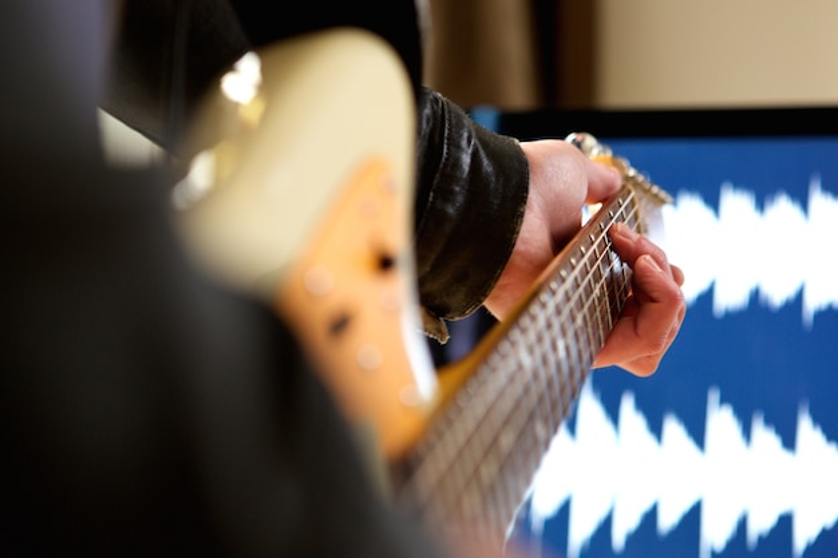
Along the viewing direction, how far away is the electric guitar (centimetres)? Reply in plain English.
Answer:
The camera is 85cm from the electric guitar.
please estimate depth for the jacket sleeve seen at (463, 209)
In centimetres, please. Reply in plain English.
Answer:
Its depth is about 129cm.
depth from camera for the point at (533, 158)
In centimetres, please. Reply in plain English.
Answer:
Roughly 137cm.
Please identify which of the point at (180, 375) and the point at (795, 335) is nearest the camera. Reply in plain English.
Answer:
Looks like the point at (180, 375).
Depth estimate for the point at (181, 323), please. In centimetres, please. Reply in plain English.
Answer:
About 69cm from the camera.
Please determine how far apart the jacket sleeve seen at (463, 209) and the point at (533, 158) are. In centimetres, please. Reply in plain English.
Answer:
roughly 11cm
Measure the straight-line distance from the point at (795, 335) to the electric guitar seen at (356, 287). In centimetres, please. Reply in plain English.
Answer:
Looks like 85cm.
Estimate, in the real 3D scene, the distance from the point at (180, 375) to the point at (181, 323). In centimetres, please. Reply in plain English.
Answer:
That's roughly 2cm.
